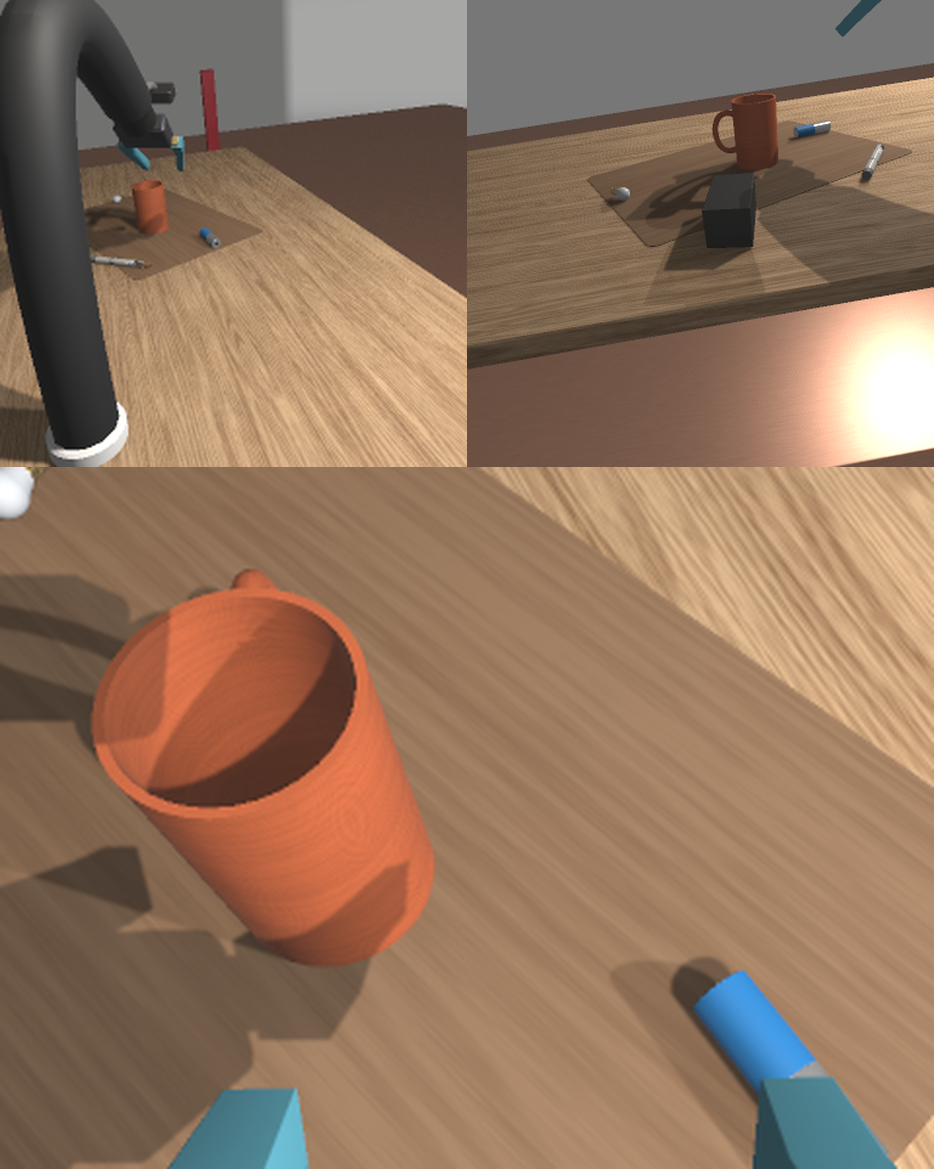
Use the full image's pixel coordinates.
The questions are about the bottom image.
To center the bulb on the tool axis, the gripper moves 22.2 centimetres left and 6.8 centimetres up.
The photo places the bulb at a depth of 41.3 centimetres.
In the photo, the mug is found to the left of the gripper.
